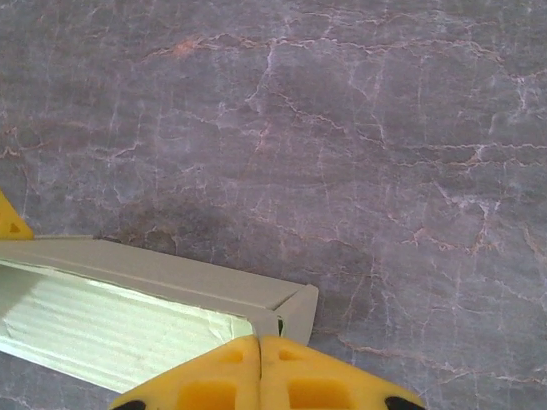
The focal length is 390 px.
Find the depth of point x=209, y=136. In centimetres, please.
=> Estimated at 25.2 cm.
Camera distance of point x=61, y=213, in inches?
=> Its depth is about 10.5 in.
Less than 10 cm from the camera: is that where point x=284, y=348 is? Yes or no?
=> Yes.
